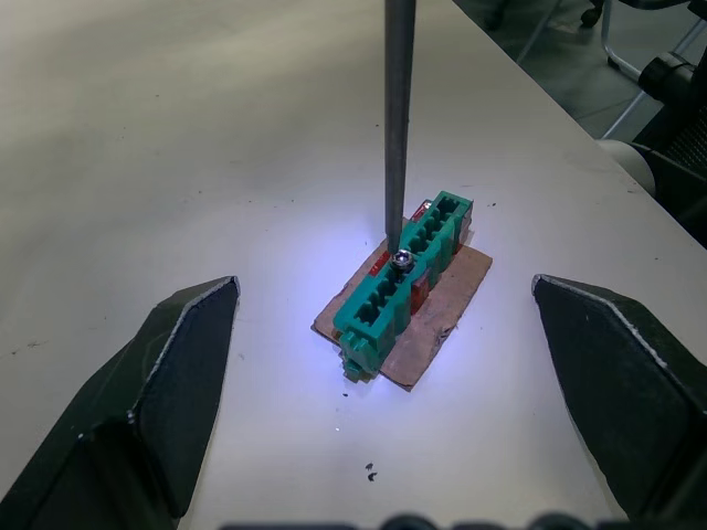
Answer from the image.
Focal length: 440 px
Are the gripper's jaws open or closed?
The jaws are open, with a wide gap between them.
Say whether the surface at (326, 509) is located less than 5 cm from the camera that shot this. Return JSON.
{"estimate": false}
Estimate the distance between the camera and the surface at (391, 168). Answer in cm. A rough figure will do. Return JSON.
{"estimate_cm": 8}
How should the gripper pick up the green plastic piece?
Grip it gently across its narrow sides, once the metal rod is out of the way.
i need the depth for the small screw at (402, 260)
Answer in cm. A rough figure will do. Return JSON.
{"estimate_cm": 10}
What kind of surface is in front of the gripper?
It is a smooth, pale tabletop with a few dark specks on it.
